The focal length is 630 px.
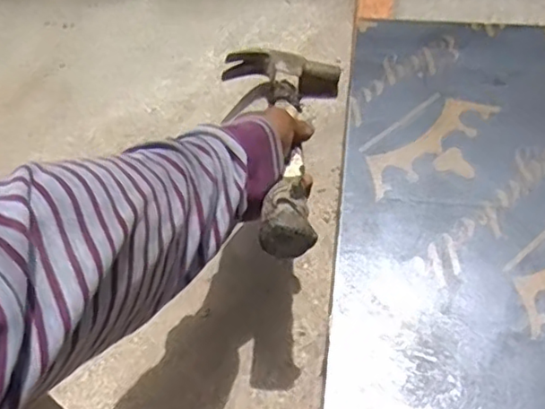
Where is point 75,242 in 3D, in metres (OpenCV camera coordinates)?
(-0.091, 0.018, 0.294)

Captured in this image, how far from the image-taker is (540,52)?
69.4cm

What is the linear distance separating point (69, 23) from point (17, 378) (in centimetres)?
66.6

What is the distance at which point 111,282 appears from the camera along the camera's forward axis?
316mm

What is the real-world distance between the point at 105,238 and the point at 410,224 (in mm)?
346

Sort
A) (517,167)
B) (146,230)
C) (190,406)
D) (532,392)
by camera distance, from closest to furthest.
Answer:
(146,230), (532,392), (190,406), (517,167)

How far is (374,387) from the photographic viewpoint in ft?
1.627

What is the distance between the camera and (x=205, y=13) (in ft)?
2.676

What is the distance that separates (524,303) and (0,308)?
1.420 ft

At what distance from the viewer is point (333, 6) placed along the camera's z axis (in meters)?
0.825

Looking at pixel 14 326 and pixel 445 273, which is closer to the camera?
pixel 14 326

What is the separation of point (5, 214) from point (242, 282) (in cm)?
35.6

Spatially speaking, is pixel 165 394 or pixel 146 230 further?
pixel 165 394

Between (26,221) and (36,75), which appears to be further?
(36,75)

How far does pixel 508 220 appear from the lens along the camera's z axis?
0.579 metres

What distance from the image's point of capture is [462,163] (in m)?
0.616

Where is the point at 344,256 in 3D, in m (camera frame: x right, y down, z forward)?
(0.064, 0.046, 0.567)

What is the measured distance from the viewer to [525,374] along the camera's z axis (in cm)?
50.0

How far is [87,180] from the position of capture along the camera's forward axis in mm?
322

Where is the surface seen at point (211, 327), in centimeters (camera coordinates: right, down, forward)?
(-5.6, 11.3, 58.3)

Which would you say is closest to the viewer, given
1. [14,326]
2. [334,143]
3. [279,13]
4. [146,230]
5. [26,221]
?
[14,326]

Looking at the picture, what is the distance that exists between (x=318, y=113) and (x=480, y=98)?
7.00 inches

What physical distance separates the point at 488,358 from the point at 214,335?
0.236 metres
